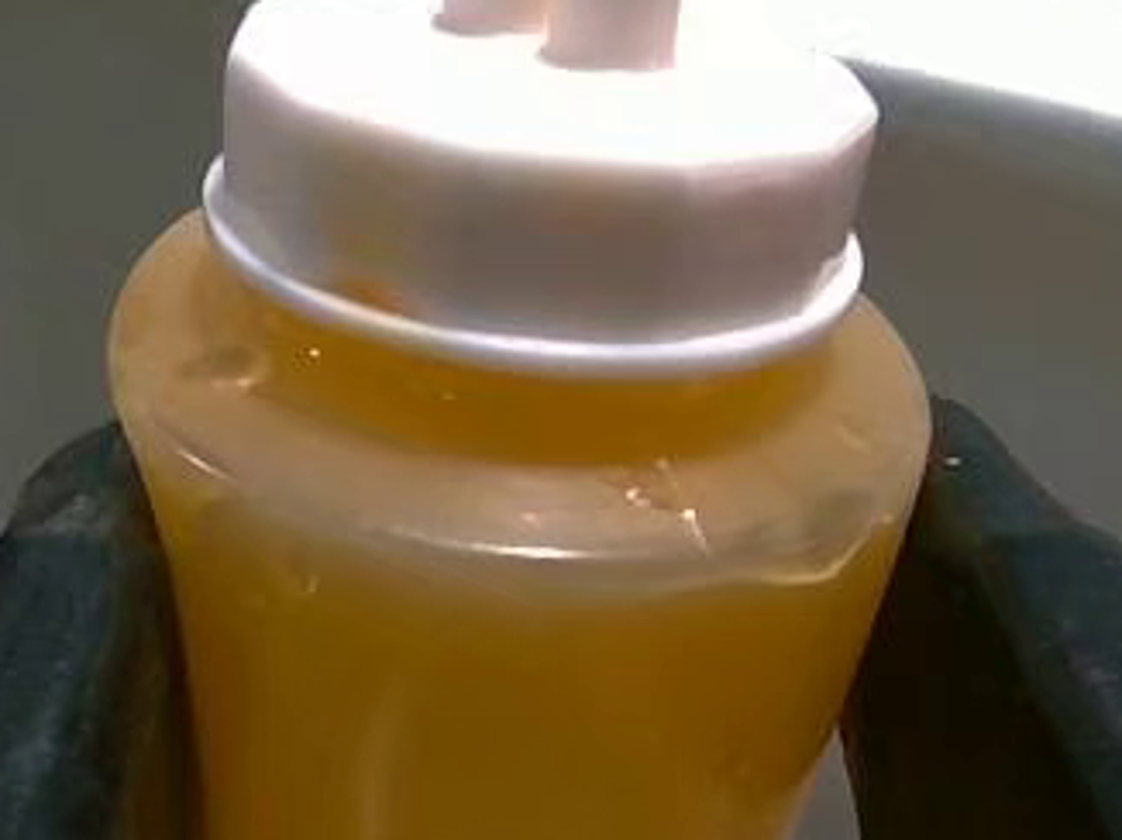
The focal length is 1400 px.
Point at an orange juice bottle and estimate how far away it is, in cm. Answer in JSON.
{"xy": [524, 418], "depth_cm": 6.5}
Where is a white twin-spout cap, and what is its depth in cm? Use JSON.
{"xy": [493, 160], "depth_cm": 6.1}
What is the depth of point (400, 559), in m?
0.064
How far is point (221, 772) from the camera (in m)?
0.079
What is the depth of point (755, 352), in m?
0.066
